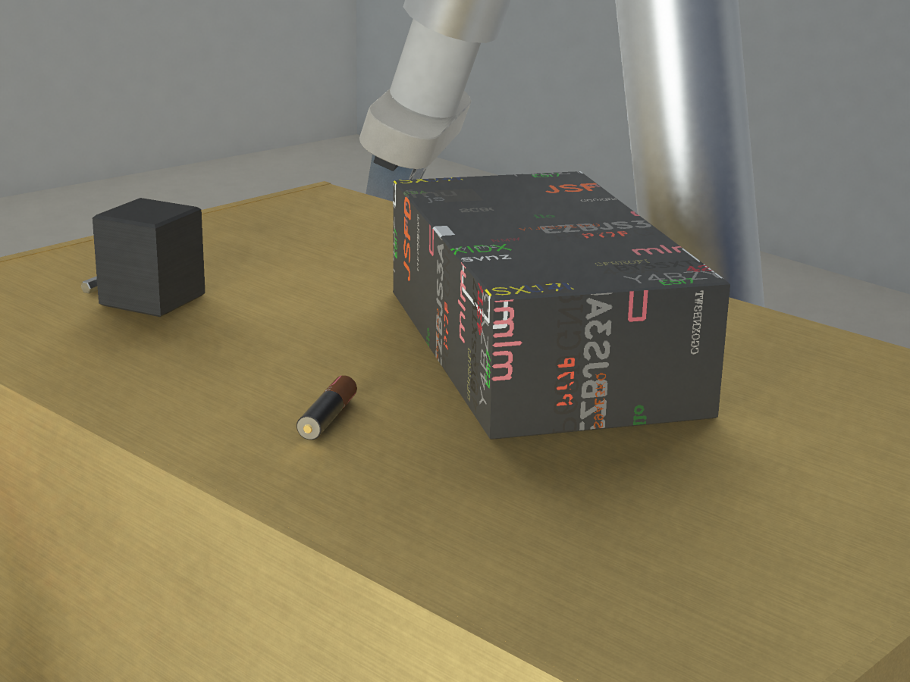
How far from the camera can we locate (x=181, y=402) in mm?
604

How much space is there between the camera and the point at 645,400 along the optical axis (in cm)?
58.6

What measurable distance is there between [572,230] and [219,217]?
291mm

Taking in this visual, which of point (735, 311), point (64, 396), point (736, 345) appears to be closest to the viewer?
point (64, 396)

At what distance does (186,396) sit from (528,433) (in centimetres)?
14.6

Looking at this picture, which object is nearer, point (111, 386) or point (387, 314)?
point (111, 386)

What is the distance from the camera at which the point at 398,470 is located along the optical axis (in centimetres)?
54.8

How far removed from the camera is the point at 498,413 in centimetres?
57.1

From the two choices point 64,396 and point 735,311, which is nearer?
point 64,396

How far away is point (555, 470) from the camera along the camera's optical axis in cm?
55.1

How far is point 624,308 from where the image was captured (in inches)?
22.38

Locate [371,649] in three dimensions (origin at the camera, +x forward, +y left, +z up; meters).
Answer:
(0.482, 0.028, -0.103)

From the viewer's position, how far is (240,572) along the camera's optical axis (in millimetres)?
526

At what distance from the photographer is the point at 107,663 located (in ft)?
2.02

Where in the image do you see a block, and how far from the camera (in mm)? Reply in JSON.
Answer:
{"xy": [149, 256], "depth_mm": 687}

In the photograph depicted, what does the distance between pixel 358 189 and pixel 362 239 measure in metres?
3.60

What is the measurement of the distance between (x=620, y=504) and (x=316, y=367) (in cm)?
17.5

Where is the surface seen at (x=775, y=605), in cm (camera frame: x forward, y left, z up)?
(46.3, -10.3, -8.5)
